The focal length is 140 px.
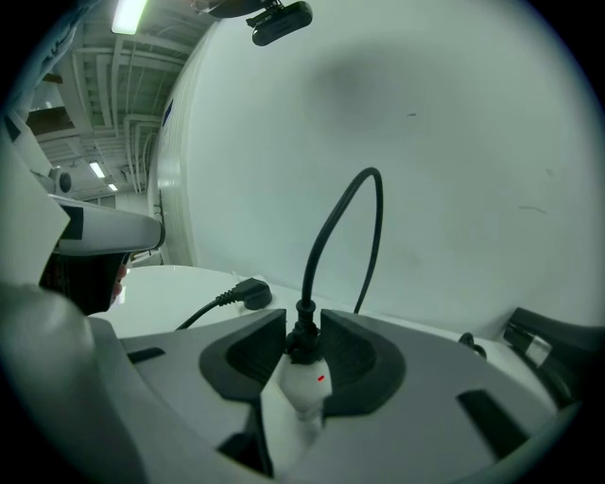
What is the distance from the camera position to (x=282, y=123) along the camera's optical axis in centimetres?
19.5

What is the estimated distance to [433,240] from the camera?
0.402 ft

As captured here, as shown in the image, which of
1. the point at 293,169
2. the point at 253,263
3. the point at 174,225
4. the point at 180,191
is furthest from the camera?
the point at 174,225

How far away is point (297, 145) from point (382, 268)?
0.21m

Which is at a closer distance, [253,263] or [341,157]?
[341,157]

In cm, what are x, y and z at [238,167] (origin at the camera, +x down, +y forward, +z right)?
(-15.5, 27.2, -13.8)

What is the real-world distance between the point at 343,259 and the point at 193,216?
54.1 centimetres

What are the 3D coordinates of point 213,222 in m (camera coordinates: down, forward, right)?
(-0.050, 0.368, -0.258)

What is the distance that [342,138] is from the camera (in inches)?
6.02

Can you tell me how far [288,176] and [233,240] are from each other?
21.3 centimetres

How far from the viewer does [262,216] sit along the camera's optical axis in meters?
0.26

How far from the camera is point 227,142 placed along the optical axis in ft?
0.92

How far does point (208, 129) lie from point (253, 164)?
0.29 meters

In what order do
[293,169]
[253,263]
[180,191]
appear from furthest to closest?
[180,191]
[253,263]
[293,169]

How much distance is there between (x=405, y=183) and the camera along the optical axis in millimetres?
128

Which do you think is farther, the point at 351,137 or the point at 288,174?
the point at 288,174

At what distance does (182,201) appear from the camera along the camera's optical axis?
0.50 meters

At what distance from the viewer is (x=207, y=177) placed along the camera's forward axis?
13.83 inches

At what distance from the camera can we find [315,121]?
167 millimetres

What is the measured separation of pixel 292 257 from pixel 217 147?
350 mm

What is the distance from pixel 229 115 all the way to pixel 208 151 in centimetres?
12.7

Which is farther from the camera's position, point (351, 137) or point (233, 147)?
point (233, 147)

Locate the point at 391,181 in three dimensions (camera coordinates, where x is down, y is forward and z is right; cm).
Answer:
(-6.5, 13.5, 9.7)
